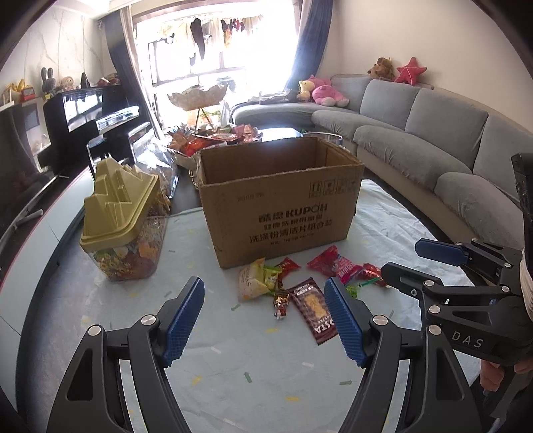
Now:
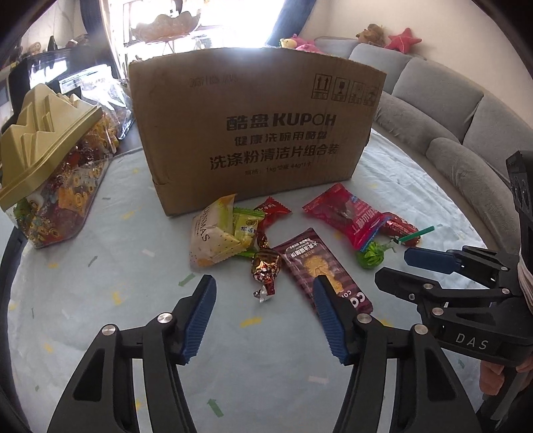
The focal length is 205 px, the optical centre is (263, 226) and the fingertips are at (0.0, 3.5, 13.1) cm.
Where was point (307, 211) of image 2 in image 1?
[310, 266]
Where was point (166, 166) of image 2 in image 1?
[222, 242]
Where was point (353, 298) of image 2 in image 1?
[326, 323]
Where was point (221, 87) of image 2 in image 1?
[254, 199]
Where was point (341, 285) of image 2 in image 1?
[325, 311]
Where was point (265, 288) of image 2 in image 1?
[280, 311]
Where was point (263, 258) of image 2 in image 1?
[279, 295]
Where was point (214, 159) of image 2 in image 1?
[252, 237]
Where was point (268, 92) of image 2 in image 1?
[281, 199]
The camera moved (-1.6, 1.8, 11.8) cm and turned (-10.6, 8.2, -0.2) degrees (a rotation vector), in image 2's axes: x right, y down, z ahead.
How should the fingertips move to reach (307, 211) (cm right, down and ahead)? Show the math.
In image 1: (310, 266)
Lens distortion: small
With the camera's turn undone = (310, 266) rotated by (10.6, -8.2, 0.2) degrees = (279, 227)
Disparity in x = 279 - 307 = -28 px
Pixels from centre = 279 - 263 = 16 px
Depth = (focal length * move right - pixels from centre * move ahead) / disparity = (205 * (-1.6) - 16 * 11.8) / (-28) = (-328 - 188.8) / (-28) = -516.8 / (-28) = 18.5 cm
Right of the camera = (x - centre x) * depth / focal length = (307 - 263) * 18.5 / 205 = 4.0 cm
Down from the camera = (y - centre y) * depth / focal length = (211 - 226) * 18.5 / 205 = -1.4 cm
From the fingertips = (right, down, depth) - fingertips = (4.0, -1.4, 18.5) - (0.0, 3.5, 13.1) = (4.0, -4.9, 5.4) cm
Between the fingers? no
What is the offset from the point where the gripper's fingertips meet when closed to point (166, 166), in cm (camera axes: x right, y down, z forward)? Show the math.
In image 1: (222, 242)
Lens distortion: too large to triangulate
Estimated depth: about 14.4 cm
Right of the camera: about -7.7 cm
Down from the camera: about -4.7 cm
From the fingertips = (right, down, depth) - fingertips = (-7.7, -4.7, 14.4) - (0.0, 3.5, 13.1) = (-7.7, -8.2, 1.3) cm
Between the fingers? no
